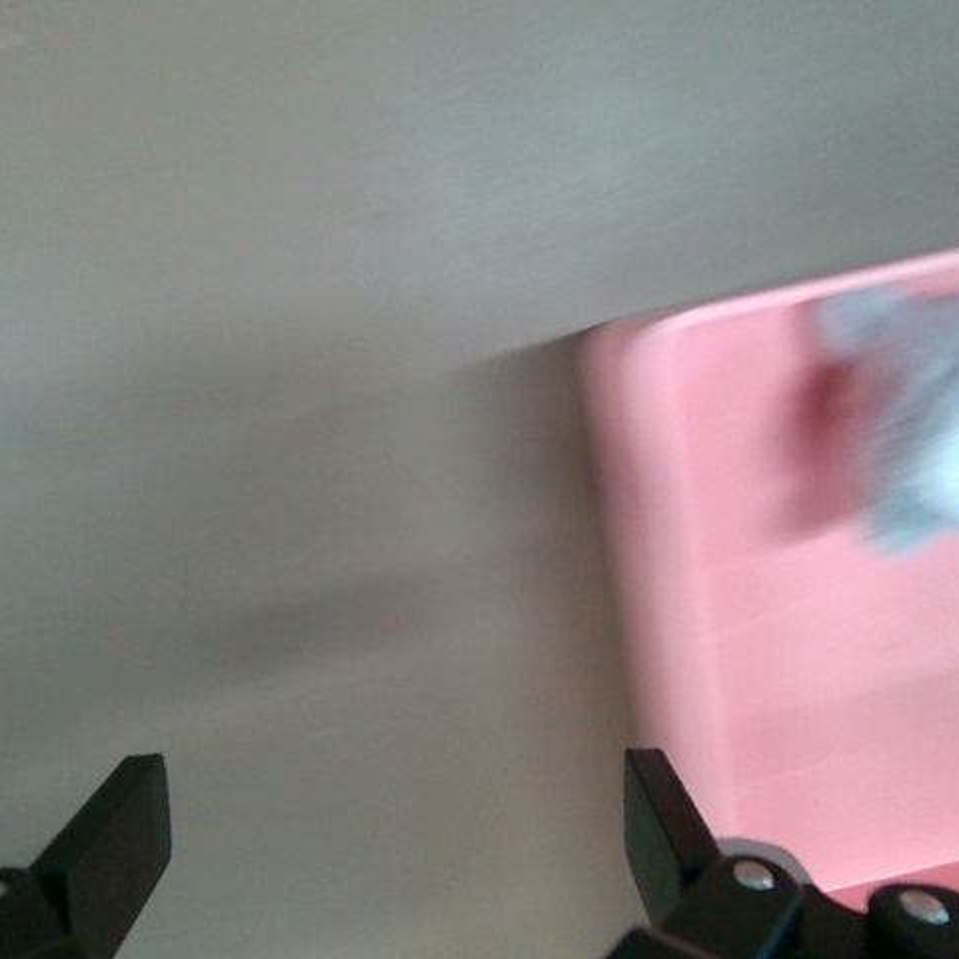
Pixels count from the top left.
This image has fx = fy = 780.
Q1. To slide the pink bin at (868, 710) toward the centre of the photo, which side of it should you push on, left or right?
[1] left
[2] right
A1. [2]

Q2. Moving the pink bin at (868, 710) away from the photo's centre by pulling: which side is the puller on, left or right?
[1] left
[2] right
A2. [2]

